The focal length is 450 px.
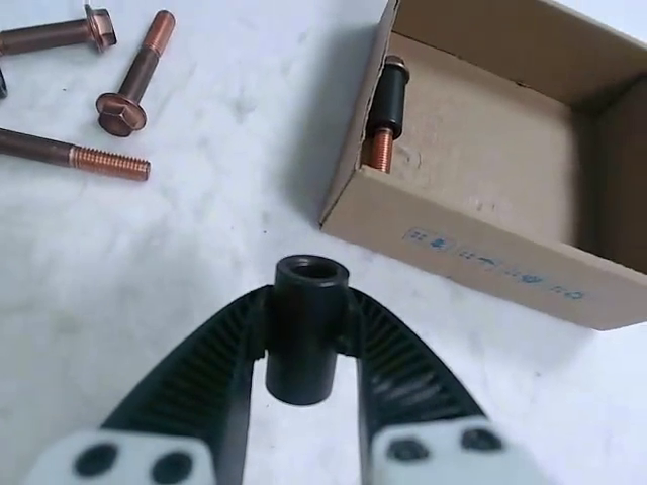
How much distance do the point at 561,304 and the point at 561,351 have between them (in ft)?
0.076

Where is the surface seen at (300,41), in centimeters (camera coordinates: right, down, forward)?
(-1.8, -10.9, 24.8)

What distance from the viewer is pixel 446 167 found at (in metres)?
0.230

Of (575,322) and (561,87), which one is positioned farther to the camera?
(561,87)

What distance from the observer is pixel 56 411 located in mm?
148

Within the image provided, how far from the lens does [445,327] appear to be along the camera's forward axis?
196mm

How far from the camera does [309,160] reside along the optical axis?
0.707 feet

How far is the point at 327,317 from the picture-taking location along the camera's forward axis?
0.116m

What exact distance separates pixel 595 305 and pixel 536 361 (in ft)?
0.112

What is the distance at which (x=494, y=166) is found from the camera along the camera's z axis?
0.787ft

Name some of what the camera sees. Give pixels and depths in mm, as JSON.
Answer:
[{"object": "cardboard box", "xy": [484, 252], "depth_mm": 179}]

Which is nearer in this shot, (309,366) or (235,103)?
(309,366)

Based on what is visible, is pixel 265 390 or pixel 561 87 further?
pixel 561 87

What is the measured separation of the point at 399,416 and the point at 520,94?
0.241 meters

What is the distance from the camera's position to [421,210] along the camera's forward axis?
0.546 ft

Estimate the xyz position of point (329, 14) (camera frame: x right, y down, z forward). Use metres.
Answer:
(-0.003, -0.131, 0.263)

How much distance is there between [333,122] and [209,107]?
0.196 ft

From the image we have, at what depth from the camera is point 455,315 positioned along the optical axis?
0.200 meters
